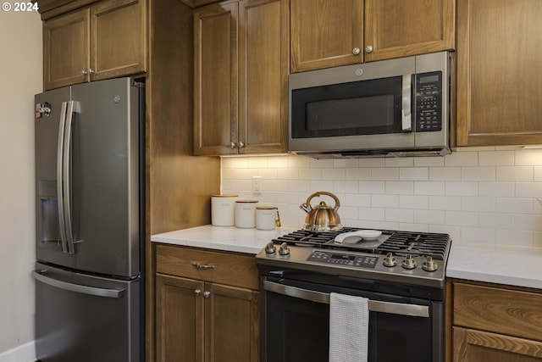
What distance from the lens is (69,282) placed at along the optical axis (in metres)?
2.16

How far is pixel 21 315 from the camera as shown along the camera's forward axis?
2416 millimetres

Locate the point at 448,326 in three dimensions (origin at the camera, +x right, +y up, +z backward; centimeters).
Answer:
(66, -54, -137)

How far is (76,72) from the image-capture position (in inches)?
90.4

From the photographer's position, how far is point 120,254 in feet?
6.59

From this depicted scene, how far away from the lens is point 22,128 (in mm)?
2389

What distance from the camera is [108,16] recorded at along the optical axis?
2.17 metres

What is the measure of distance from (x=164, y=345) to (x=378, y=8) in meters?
2.08

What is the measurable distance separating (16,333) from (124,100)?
1.72 meters

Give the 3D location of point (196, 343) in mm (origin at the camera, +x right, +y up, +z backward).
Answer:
(-391, -857, -1931)

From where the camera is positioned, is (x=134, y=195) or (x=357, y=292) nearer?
(x=357, y=292)

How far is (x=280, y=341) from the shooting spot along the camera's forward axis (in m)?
1.63

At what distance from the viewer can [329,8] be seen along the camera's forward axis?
1887 mm

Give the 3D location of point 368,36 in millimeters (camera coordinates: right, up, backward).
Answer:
(478, 708, -1790)

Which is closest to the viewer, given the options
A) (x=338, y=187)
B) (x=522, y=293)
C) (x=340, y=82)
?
(x=522, y=293)

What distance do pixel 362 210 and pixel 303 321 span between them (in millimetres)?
844

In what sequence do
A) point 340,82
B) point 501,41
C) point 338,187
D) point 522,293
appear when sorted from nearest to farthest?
point 522,293
point 501,41
point 340,82
point 338,187

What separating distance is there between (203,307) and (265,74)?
4.31 feet

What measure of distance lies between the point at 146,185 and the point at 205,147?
1.45 feet

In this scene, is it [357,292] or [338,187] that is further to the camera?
[338,187]

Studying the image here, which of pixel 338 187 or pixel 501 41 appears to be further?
pixel 338 187

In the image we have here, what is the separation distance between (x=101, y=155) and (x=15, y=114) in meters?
0.80

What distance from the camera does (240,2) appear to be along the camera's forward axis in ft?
7.05
